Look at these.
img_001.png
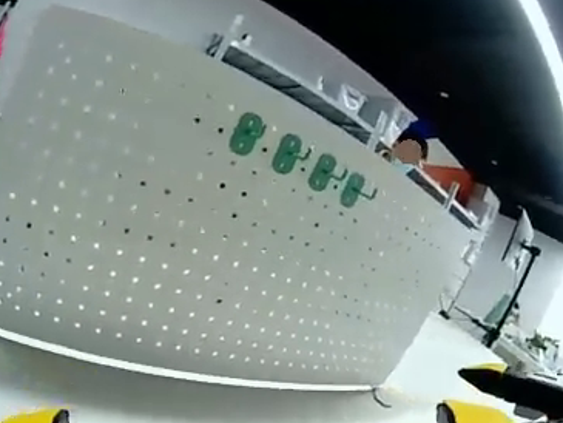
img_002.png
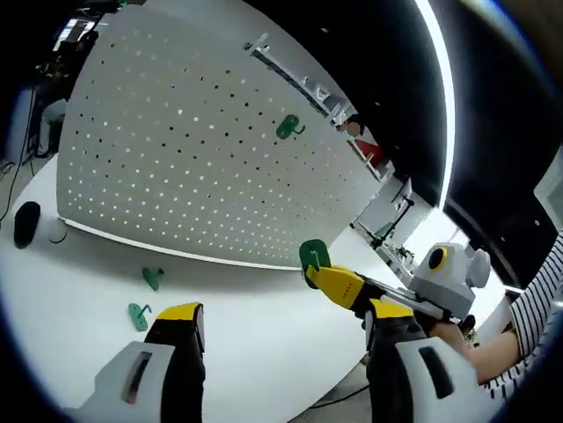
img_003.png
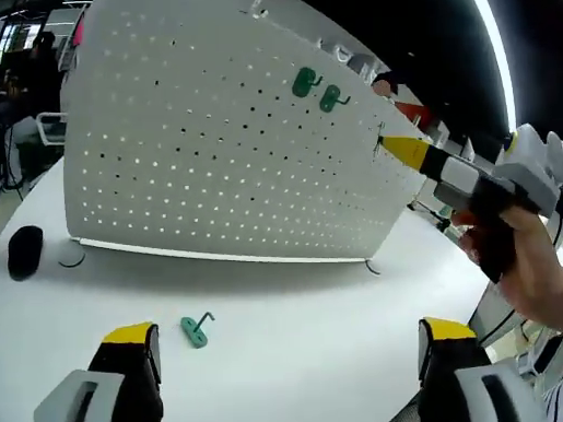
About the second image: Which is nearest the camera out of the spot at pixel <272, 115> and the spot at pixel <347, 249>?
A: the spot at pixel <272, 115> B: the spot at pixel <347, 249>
A
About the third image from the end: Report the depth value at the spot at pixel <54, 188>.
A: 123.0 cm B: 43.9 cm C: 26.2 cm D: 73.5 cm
C
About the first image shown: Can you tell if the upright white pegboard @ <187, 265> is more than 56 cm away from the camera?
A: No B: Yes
A
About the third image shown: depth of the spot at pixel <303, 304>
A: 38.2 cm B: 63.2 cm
A
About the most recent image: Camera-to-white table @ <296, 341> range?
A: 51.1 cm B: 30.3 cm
B
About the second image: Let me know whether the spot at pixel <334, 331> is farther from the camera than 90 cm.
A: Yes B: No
B
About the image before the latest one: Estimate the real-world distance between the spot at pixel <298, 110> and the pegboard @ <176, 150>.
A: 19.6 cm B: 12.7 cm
A
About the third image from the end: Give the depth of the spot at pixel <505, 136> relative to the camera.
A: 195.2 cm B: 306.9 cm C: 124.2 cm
B
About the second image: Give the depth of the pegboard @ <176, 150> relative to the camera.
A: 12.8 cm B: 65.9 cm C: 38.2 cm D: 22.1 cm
D
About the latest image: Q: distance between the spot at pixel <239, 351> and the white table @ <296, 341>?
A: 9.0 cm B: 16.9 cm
A
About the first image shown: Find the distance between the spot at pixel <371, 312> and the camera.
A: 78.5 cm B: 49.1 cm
B
